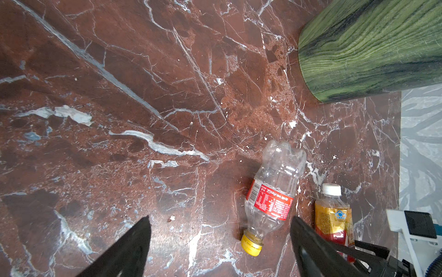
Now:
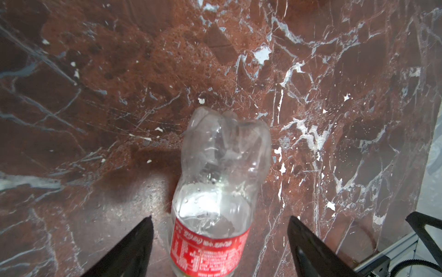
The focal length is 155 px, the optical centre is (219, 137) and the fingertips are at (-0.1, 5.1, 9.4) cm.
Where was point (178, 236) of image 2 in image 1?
[263, 193]
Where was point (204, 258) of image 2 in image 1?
[275, 204]
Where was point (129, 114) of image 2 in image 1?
[239, 136]
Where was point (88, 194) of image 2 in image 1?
[216, 168]
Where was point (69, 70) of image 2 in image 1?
[225, 114]
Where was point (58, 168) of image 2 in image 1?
[210, 152]
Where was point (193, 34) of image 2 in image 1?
[267, 110]
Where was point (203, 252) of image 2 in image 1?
[276, 200]
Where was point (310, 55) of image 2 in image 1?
[314, 129]
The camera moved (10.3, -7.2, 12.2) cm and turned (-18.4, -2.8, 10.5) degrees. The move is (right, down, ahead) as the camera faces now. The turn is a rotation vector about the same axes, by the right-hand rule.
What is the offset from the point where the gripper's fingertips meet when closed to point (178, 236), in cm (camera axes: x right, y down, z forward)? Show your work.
Match in image 1: (263, 193)
Lens distortion: small
With the camera's turn undone = (263, 193) rotated by (18.4, 2.8, -10.5) degrees = (274, 133)
Shift in y = 133 − 236 = -103 px
Pixels from centre = 133 − 137 = -4 px
Depth = (focal length × move down − pixels from centre × move ahead) ÷ shift = (155 × (-7.2) − (-4) × 12.2) ÷ (-103) = (-1116 − (-48.8)) ÷ (-103) = -1067.2 ÷ (-103) = 10.4 cm
Right of the camera ≈ -2.8 cm
Down from the camera ≈ 6.2 cm
Offset = (right, down, depth) − fingertips = (-2.8, 6.2, 10.4) − (-0.1, 5.1, 9.4) = (-2.7, 1.1, 1.0) cm
Between the fingers? maybe
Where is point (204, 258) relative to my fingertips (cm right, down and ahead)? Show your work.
Match in image 1: (275, 204)
Lens distortion: small
With the camera's turn undone = (275, 204) rotated by (18.4, 2.8, -10.5) degrees = (286, 140)
Shift in y = 140 − 258 = -118 px
Pixels from centre = 140 − 137 = 3 px
Depth = (focal length × move down − pixels from centre × move ahead) ÷ shift = (155 × (-7.2) − 3 × 12.2) ÷ (-118) = (-1116 − 36.6) ÷ (-118) = -1152.6 ÷ (-118) = 9.8 cm
Right of the camera ≈ -1.0 cm
Down from the camera ≈ 7.2 cm
Offset = (right, down, depth) − fingertips = (-1.0, 7.2, 9.8) − (-0.1, 5.1, 9.4) = (-0.9, 2.1, 0.4) cm
Between the fingers? no
